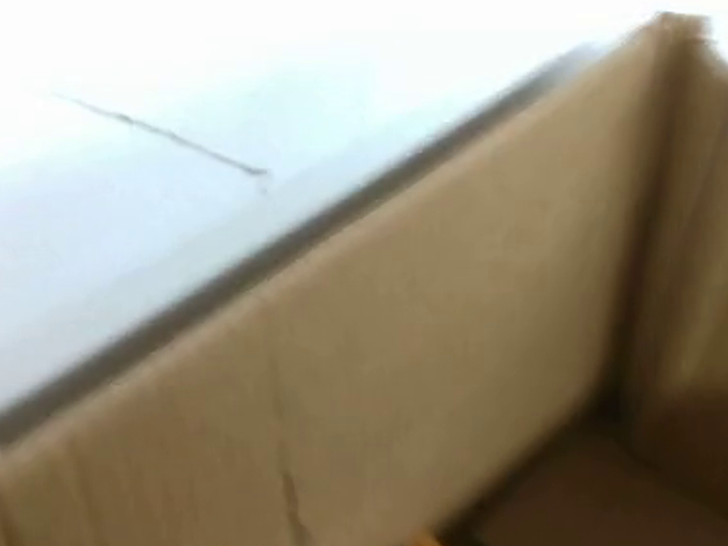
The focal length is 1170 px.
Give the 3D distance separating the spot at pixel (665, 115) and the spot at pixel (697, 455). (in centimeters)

Approx. 15.1 cm.

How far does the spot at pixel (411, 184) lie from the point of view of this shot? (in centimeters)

Approx. 33.5 cm.

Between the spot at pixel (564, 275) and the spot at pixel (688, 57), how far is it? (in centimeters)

Approx. 8.7 cm.

